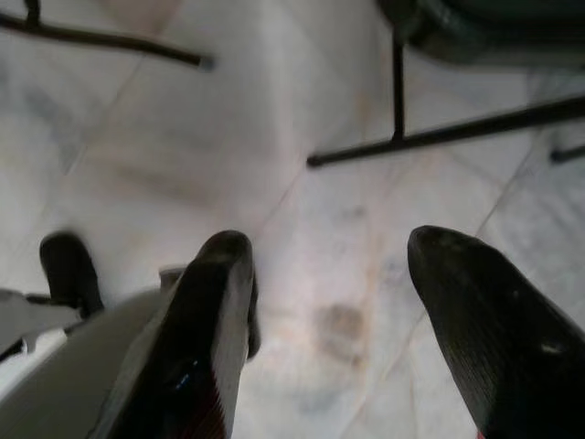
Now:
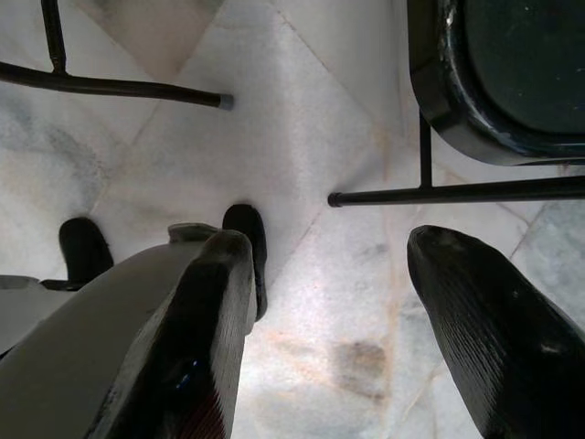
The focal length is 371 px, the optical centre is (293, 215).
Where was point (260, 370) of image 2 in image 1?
hidden
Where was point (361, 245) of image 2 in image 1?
[339, 208]
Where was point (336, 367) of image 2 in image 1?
[314, 330]
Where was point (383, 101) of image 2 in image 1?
[361, 65]
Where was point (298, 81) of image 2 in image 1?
[277, 45]
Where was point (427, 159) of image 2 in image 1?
[399, 109]
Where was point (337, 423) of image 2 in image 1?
[316, 387]
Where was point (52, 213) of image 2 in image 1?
[27, 178]
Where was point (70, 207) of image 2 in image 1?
[48, 167]
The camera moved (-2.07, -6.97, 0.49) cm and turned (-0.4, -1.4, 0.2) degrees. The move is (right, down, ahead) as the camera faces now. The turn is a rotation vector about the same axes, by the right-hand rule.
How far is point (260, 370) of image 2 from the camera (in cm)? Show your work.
Same point in image 1: hidden, so can't triangulate
Estimated depth ≈ 65.7 cm
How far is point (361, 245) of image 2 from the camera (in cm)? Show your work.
Same point in image 1: (339, 208)
Lens distortion: small
Corrected for the turn = (339, 208) rotated by (0.4, 1.4, -0.2) degrees = (348, 205)
Shift in y = 205 - 245 = -40 px
Pixels from centre = 205 - 215 = -10 px
Depth = (focal length × move down - pixels from centre × move ahead) / shift = (371 × (-6.97) - (-10) × 0.49) / (-40) = (-2585.87 - (-4.9)) / (-40) = -2580.97 / (-40) = 64.5 cm
